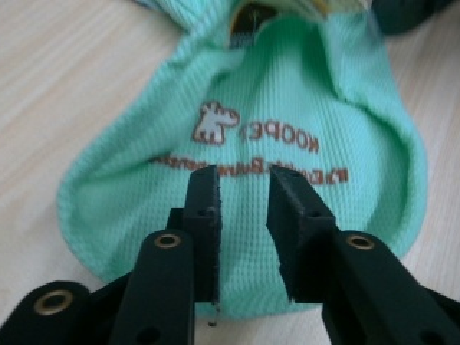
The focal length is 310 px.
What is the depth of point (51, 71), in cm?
16.0
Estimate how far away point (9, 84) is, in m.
0.155
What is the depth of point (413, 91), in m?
0.173
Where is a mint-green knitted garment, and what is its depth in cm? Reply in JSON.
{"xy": [288, 102], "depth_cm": 15.3}
